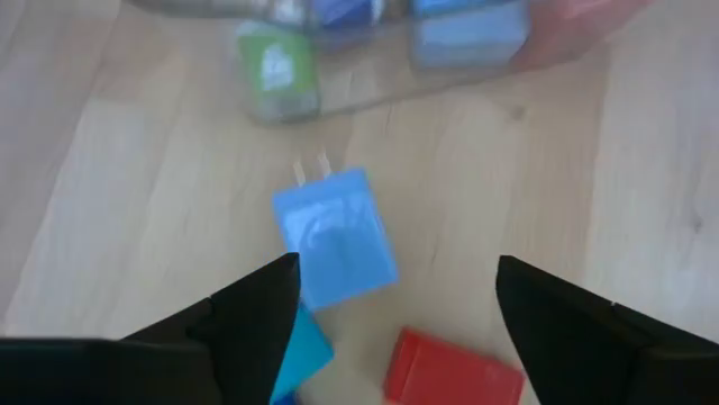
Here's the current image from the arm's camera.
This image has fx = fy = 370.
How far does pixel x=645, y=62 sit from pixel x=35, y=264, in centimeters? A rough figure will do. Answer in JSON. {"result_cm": 36}
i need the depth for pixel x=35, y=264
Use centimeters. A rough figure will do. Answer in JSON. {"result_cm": 18}
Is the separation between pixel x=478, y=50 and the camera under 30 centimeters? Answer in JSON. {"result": true}
